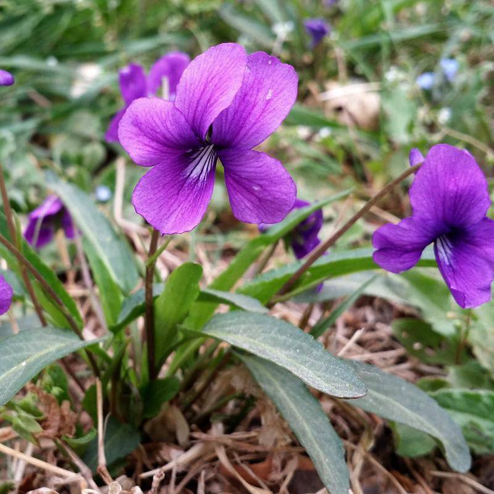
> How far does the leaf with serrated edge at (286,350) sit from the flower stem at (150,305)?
~2.0 cm
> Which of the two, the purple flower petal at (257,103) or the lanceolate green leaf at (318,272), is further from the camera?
the lanceolate green leaf
